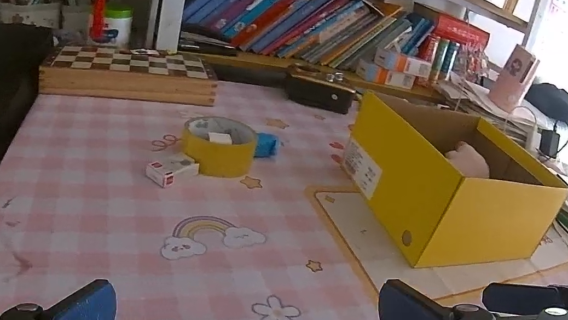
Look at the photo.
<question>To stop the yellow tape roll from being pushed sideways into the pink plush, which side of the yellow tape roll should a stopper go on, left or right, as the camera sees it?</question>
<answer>Right.</answer>
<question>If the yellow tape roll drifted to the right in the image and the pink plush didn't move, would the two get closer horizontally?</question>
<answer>Yes.</answer>
